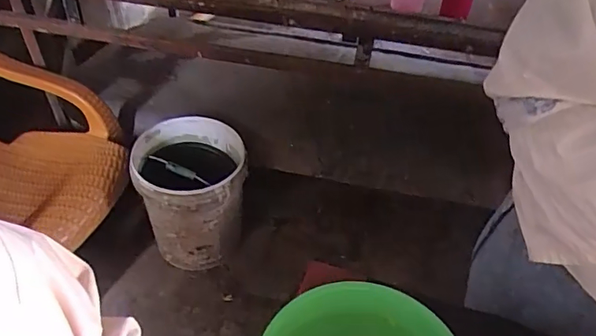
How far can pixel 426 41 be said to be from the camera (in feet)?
3.51

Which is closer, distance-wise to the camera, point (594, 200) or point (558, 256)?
point (594, 200)

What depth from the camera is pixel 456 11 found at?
112.2 centimetres

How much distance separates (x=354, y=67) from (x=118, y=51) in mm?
979

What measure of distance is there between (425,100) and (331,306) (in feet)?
3.20

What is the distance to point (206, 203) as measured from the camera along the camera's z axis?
1267mm

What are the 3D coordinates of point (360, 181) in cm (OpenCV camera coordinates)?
(18.2, 3.8, 142.1)

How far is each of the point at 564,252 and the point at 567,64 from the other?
191 mm

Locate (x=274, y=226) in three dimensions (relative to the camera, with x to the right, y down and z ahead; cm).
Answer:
(-8.1, 20.4, 170.1)

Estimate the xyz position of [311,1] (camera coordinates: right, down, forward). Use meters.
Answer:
(0.030, -0.368, 1.083)

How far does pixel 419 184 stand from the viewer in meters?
1.40

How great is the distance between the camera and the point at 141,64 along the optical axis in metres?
1.73

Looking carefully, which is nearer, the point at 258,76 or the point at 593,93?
the point at 593,93

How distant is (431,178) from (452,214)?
28.5 centimetres

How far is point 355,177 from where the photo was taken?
142.0cm

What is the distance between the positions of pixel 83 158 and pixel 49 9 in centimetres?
40.7

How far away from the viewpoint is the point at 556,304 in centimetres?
61.5

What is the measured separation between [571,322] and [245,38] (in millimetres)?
1780

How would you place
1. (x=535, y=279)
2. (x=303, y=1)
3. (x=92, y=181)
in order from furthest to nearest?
(x=92, y=181)
(x=303, y=1)
(x=535, y=279)

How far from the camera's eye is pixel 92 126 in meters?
1.39

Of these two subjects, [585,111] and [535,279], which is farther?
[535,279]

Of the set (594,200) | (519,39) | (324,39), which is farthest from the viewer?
(324,39)

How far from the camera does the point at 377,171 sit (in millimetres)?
1421
